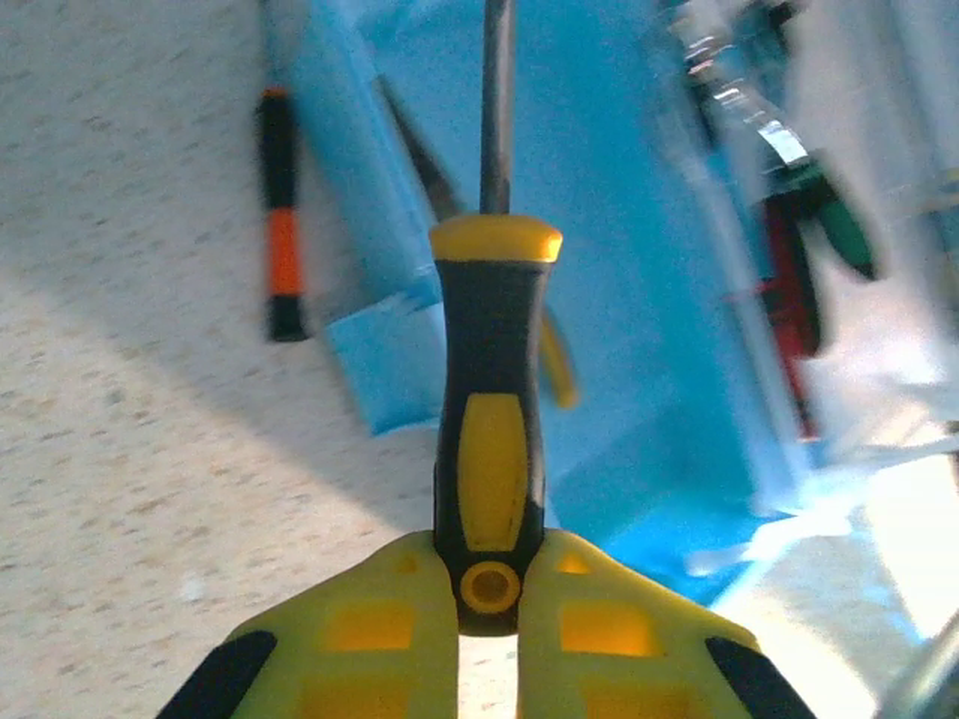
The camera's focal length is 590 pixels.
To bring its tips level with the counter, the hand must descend 0.145 metres.
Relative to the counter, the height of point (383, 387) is 0.019 metres.
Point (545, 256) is 0.169 metres above the counter.
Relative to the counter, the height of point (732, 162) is 0.086 metres.
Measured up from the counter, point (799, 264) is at 0.090 metres.
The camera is 0.228 metres above the counter.
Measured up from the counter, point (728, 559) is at 0.065 metres.
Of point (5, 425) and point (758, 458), point (5, 425) is lower.
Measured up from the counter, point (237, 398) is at 0.000 metres.
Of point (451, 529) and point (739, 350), point (739, 350) is lower.
